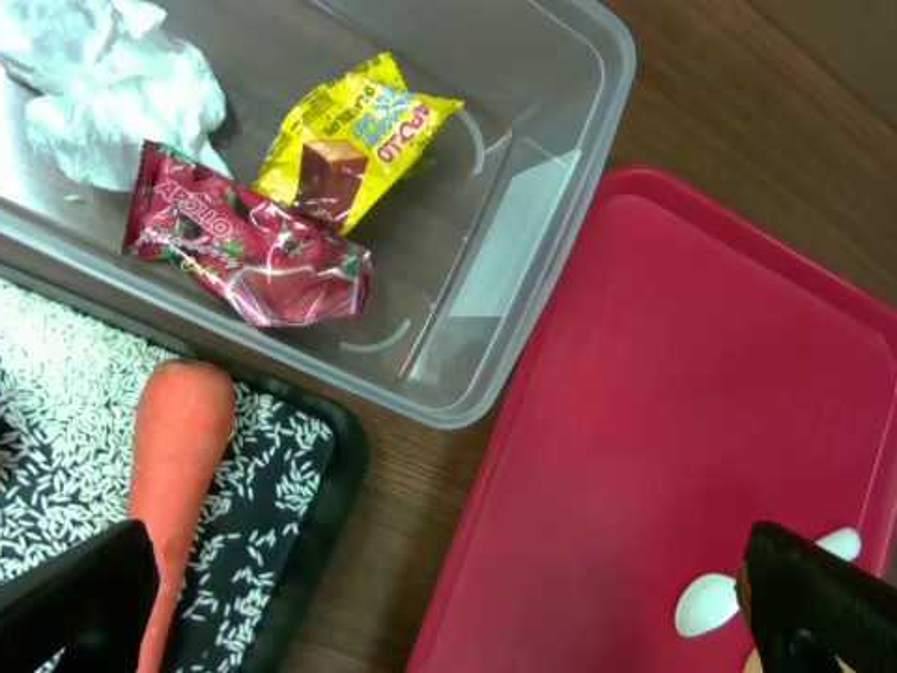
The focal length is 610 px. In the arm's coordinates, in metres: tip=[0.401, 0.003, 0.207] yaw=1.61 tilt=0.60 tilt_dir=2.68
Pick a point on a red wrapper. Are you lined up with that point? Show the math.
Red wrapper: at (279, 268)
Where the gripper would land, going straight down: (314, 429)
Offset right in the picture ≈ -0.020 m
Offset up in the picture ≈ 0.072 m
Picture right, in the arm's axes = (cos(yaw), sin(yaw)) = (cos(1.61), sin(1.61)) = (-0.039, 0.999)
Picture up, in the arm's axes = (-sin(yaw), cos(yaw)) = (-0.999, -0.039)
Move = offset right × picture right + offset up × picture up = -0.020 × (-0.039, 0.999) + 0.072 × (-0.999, -0.039) = (-0.071, -0.023) m
Target = tip + move = (0.401, 0.003) + (-0.071, -0.023) = (0.330, -0.020) m
Length of the move = √((-0.071)² + (-0.023)²) = 0.075 m
Lined up (within 0.02 m)? 0.075 ≥ 0.02, so no
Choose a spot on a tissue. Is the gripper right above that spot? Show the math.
Tissue: at (122, 77)
Where the gripper would land, going straight down: (314, 429)
Offset right in the picture ≈ -0.085 m
Offset up in the picture ≈ 0.146 m
Picture right, in the arm's axes = (cos(yaw), sin(yaw)) = (cos(1.61), sin(1.61)) = (-0.039, 0.999)
Picture up, in the arm's axes = (-sin(yaw), cos(yaw)) = (-0.999, -0.039)
Move = offset right × picture right + offset up × picture up = -0.085 × (-0.039, 0.999) + 0.146 × (-0.999, -0.039) = (-0.143, -0.091) m
Target = tip + move = (0.401, 0.003) + (-0.143, -0.091) = (0.258, -0.088) m
Length of the move = √((-0.143)² + (-0.091)²) = 0.169 m
Lined up (within 0.02 m)? 0.169 ≥ 0.02, so no
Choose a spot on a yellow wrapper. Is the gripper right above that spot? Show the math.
Yellow wrapper: at (363, 124)
Where the gripper would land, going straight down: (314, 429)
Offset right in the picture ≈ 0.015 m
Offset up in the picture ≈ 0.141 m
Picture right, in the arm's axes = (cos(yaw), sin(yaw)) = (cos(1.61), sin(1.61)) = (-0.039, 0.999)
Picture up, in the arm's axes = (-sin(yaw), cos(yaw)) = (-0.999, -0.039)
Move = offset right × picture right + offset up × picture up = 0.015 × (-0.039, 0.999) + 0.141 × (-0.999, -0.039) = (-0.141, 0.009) m
Target = tip + move = (0.401, 0.003) + (-0.141, 0.009) = (0.260, 0.012) m
Length of the move = √((-0.141)² + 0.009²) = 0.141 m
Lined up (within 0.02 m)? 0.141 ≥ 0.02, so no
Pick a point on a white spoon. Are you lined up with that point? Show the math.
White spoon: at (707, 606)
Where the gripper would land, going straight down: (314, 429)
Offset right in the picture ≈ 0.229 m
Offset up in the picture ≈ -0.108 m
Picture right, in the arm's axes = (cos(yaw), sin(yaw)) = (cos(1.61), sin(1.61)) = (-0.039, 0.999)
Picture up, in the arm's axes = (-sin(yaw), cos(yaw)) = (-0.999, -0.039)
Move = offset right × picture right + offset up × picture up = 0.229 × (-0.039, 0.999) + (-0.108) × (-0.999, -0.039) = (0.099, 0.233) m
Target = tip + move = (0.401, 0.003) + (0.099, 0.233) = (0.500, 0.236) m
Length of the move = √(0.099² + 0.233²) = 0.253 m
Lined up (within 0.02 m)? 0.253 ≥ 0.02, so no
